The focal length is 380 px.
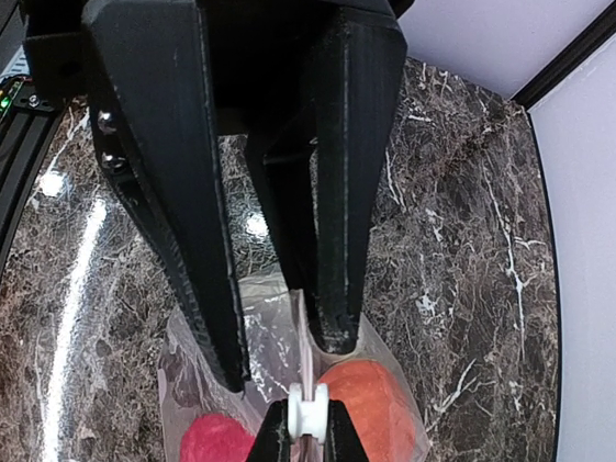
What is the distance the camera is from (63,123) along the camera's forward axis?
1.184 ft

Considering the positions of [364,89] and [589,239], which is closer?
[364,89]

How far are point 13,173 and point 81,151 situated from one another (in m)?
0.09

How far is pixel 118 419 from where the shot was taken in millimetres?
286

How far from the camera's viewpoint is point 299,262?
10.0 centimetres

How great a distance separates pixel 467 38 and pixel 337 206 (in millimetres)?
621

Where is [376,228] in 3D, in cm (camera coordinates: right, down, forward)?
(7.8, -0.2, 42.5)

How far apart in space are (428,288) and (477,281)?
7.7 cm

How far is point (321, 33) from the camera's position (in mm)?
77

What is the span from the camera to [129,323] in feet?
1.05

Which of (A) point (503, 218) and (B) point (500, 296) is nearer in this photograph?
(B) point (500, 296)

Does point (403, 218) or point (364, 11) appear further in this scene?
point (403, 218)

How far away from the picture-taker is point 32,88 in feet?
1.15

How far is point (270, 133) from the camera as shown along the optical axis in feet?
0.34

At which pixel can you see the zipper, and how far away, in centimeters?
[308, 412], 7.9 centimeters

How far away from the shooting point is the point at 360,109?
74 mm

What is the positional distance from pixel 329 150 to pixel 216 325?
42 millimetres

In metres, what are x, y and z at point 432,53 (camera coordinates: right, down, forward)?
(0.217, -0.309, 0.581)
